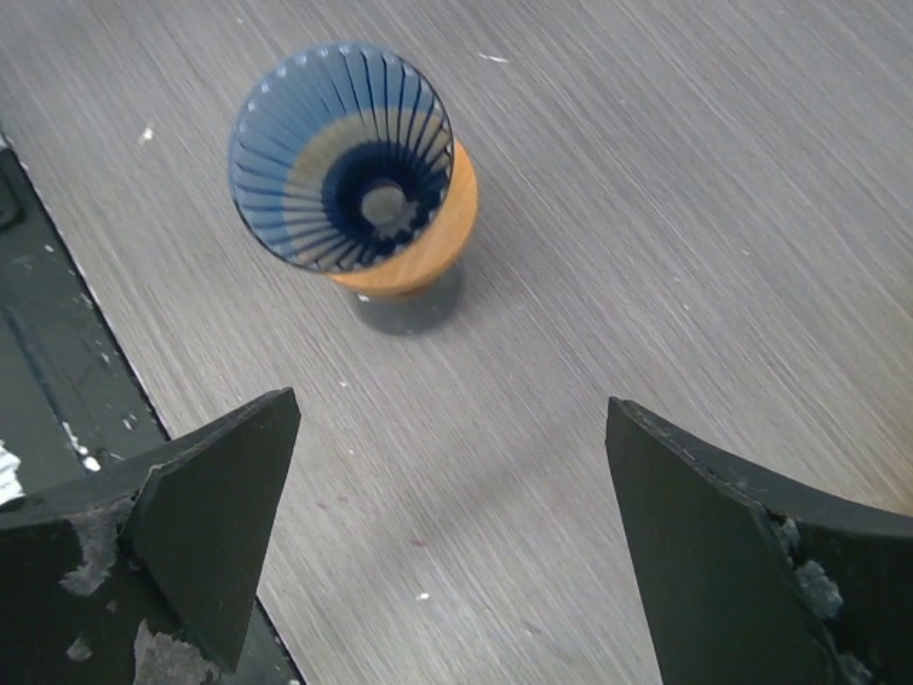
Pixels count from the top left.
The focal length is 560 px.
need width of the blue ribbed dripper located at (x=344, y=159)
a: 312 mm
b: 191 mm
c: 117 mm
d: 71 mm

c

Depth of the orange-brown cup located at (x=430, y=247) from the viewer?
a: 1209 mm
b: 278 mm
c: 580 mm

b

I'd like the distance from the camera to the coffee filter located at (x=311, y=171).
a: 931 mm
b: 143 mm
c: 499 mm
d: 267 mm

d

